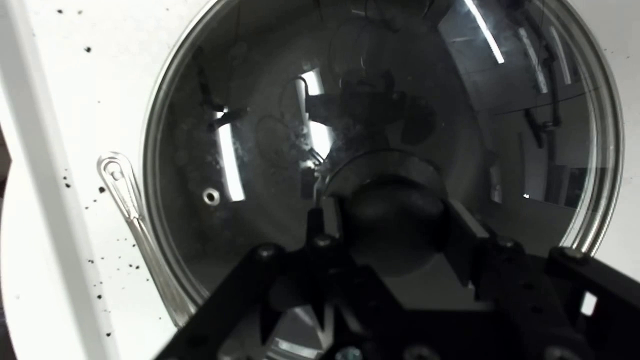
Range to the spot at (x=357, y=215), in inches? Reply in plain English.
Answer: Seen from the camera, the spot at (x=357, y=215) lies at a depth of 6.0 in.
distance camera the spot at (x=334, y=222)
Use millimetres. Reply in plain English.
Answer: The camera is separated from the spot at (x=334, y=222) by 142 mm.
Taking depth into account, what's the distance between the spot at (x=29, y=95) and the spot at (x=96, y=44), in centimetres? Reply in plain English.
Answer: The real-world distance between the spot at (x=29, y=95) and the spot at (x=96, y=44) is approximately 7.6 cm.
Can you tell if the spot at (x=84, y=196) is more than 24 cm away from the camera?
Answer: Yes
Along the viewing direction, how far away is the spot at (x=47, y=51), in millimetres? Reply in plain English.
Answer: Seen from the camera, the spot at (x=47, y=51) lies at a depth of 309 mm.
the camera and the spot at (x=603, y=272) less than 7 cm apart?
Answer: No
